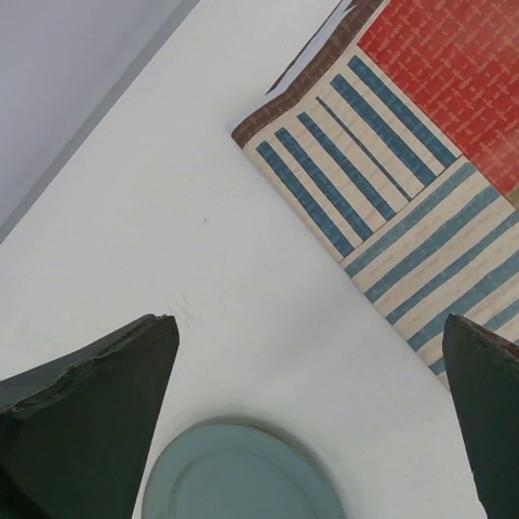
As seen in the picture, which way should the gripper move horizontally to make room between itself and the placemat at (505, 145)?
=> Left
To end up at the teal plate at (228, 473), should the placemat at (505, 145) be nudged left or right?
=> Left
Down or up in the picture: which way must the teal plate at (228, 473) go to end up at the placemat at (505, 145)?
=> Up
